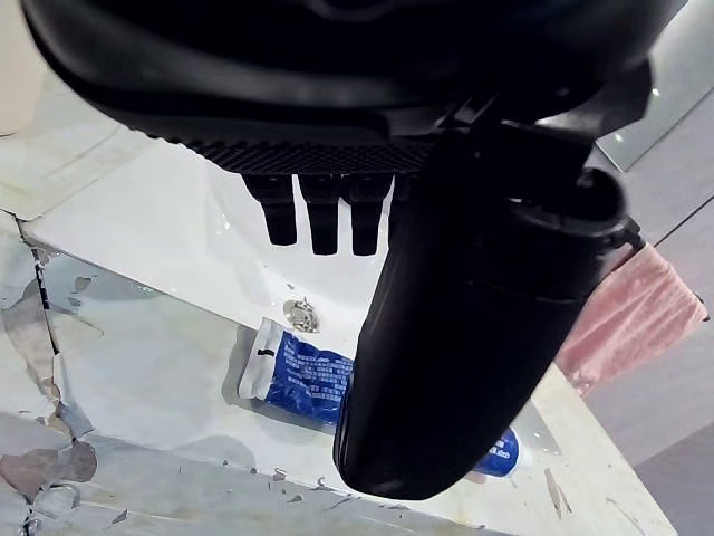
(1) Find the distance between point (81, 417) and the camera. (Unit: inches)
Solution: 4.7 in.
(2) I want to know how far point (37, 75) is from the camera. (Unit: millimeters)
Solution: 177 mm.
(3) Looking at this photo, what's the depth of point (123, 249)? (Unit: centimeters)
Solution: 18.5 cm.
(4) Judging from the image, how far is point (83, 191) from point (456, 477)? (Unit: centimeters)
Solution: 24.2 cm.
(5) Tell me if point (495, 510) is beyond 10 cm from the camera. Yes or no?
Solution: Yes.
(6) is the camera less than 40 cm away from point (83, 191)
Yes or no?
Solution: Yes.
